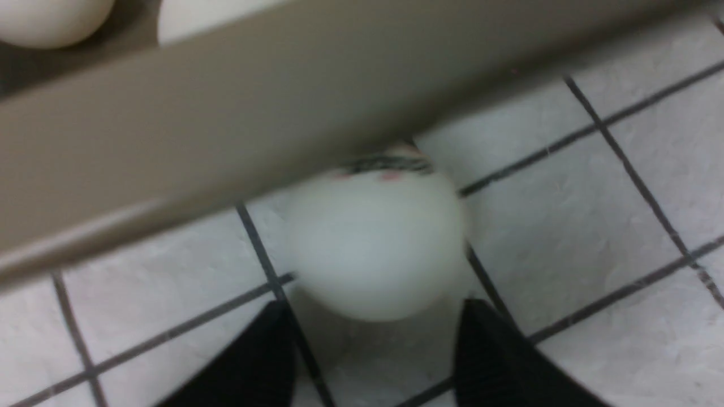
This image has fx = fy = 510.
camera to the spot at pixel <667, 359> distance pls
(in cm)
12.3
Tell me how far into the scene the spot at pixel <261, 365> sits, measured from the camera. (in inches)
3.9
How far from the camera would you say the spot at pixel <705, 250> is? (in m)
0.130
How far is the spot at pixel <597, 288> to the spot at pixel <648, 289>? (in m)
0.013
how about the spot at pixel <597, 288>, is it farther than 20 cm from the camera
No
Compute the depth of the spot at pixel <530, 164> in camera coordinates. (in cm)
13.8
